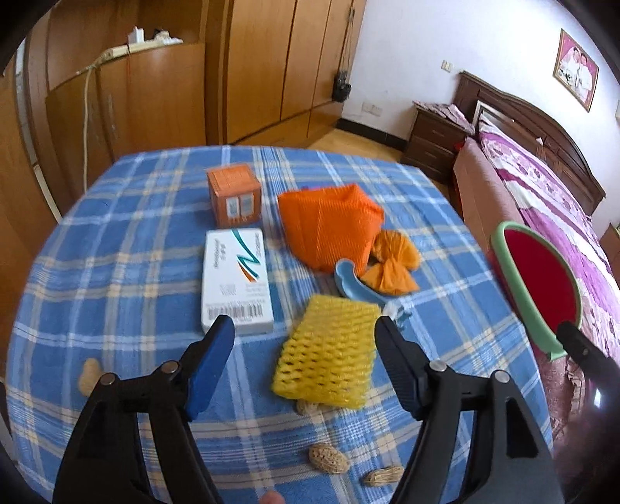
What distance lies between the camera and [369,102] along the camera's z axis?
1.76 m

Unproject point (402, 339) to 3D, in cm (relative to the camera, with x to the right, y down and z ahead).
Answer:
(3.9, 3.4, 8.9)

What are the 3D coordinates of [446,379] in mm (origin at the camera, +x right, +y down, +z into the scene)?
(47, 41, 62)

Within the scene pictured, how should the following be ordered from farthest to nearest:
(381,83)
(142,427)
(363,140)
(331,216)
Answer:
(363,140)
(381,83)
(331,216)
(142,427)

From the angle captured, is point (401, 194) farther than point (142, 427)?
Yes

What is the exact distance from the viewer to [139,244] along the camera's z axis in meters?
0.20

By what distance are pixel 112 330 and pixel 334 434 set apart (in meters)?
0.18

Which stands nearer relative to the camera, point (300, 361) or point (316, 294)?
point (300, 361)

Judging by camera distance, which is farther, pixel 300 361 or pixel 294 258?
pixel 294 258

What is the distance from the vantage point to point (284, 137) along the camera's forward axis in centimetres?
116.5

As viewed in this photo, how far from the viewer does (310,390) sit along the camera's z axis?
0.408ft

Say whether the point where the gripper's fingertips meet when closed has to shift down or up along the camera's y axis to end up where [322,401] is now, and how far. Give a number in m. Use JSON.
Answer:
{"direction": "down", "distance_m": 0.050}

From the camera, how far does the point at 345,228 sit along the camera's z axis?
0.599 feet

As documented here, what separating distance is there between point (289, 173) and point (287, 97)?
3.079ft

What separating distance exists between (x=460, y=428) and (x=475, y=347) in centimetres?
8.2

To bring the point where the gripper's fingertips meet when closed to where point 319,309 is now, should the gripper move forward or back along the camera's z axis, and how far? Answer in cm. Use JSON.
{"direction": "forward", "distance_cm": 3.6}

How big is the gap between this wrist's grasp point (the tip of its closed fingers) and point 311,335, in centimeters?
2.7

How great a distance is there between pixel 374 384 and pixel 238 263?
0.14 m

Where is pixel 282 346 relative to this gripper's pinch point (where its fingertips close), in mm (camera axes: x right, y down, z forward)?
(-17, 29, 30)

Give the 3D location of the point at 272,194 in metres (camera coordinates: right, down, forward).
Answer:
(-0.040, -0.074, 0.274)

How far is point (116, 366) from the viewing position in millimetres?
120

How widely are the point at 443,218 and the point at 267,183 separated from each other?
0.25 m

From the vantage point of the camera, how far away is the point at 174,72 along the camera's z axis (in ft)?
1.51

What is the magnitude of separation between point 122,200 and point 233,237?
7.24 inches

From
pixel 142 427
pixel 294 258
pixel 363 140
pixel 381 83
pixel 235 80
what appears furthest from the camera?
pixel 363 140

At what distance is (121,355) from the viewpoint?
127mm

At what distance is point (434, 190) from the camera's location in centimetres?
36.4
